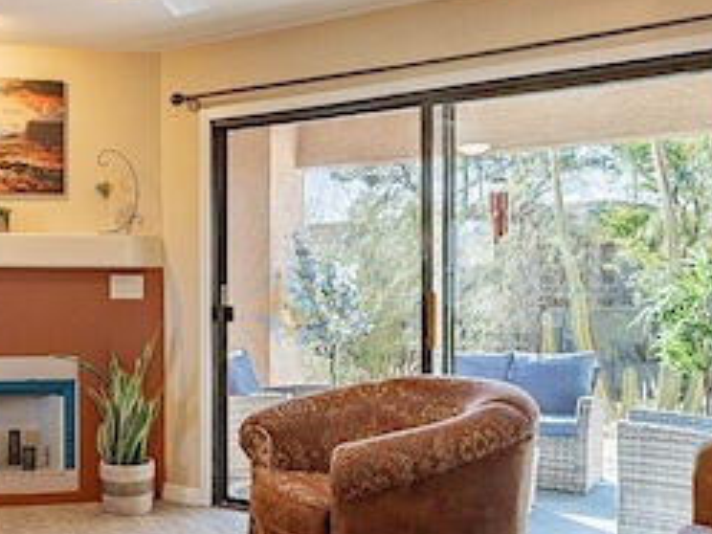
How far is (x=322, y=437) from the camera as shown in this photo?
3.34m

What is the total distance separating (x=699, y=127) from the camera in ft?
12.8

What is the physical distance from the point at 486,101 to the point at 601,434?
1614 millimetres

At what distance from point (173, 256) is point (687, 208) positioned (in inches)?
99.8

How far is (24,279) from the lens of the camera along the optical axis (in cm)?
444

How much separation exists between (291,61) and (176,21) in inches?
24.8

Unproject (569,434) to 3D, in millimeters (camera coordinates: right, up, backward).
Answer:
(959, -799, -4237)

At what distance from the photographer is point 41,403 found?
4.55 m

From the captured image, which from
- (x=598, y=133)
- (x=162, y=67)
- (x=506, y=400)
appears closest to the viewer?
(x=506, y=400)

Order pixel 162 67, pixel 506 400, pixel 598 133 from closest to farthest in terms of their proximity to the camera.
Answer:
pixel 506 400 < pixel 598 133 < pixel 162 67

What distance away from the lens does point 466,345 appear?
4.20m

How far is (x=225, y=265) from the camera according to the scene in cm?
471

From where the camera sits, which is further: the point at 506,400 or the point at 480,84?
the point at 480,84

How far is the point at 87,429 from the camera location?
14.9 ft

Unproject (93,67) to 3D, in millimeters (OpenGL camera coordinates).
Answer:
(-1512, 1141, -4670)

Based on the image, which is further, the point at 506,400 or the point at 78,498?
the point at 78,498

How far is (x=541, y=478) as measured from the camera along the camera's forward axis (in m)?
4.39

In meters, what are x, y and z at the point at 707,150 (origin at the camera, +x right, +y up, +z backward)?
(1.39, 0.47, -3.87)

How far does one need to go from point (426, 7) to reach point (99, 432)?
2.77m

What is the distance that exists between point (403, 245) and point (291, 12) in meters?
1.28

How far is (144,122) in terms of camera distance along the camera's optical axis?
4.74m

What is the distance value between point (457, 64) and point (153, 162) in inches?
69.6

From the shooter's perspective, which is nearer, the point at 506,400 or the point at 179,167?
the point at 506,400
